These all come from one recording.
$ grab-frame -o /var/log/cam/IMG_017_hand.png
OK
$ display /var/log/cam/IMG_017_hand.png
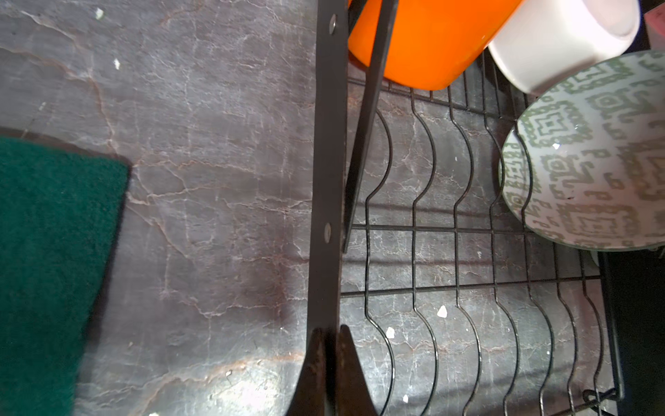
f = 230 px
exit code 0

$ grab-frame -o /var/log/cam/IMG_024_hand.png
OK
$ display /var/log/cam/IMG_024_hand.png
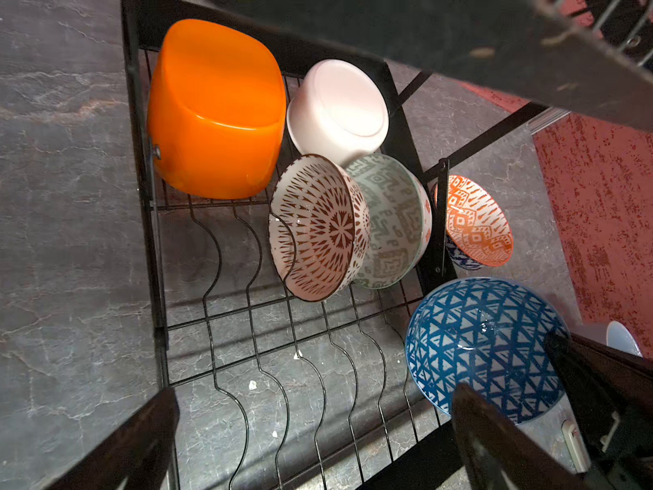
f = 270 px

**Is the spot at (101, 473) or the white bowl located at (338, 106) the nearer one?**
spot at (101, 473)

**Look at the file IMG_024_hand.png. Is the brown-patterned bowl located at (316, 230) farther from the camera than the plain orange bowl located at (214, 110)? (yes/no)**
yes

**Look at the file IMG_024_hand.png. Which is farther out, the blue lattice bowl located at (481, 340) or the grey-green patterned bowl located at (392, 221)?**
grey-green patterned bowl

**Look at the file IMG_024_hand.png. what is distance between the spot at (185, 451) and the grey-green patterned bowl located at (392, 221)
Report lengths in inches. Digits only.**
10.3

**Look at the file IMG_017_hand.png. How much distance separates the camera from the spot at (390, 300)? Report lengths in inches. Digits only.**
6.7

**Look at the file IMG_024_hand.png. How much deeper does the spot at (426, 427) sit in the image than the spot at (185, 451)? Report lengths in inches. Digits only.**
4.0

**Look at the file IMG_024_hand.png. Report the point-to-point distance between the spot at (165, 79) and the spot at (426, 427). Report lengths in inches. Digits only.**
14.9

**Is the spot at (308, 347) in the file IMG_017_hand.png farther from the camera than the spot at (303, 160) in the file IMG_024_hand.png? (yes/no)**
no

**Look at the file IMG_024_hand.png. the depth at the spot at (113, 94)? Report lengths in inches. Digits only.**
9.6

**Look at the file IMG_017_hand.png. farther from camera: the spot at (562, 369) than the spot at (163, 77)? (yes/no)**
yes

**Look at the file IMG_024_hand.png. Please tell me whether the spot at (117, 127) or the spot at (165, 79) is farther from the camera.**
spot at (117, 127)

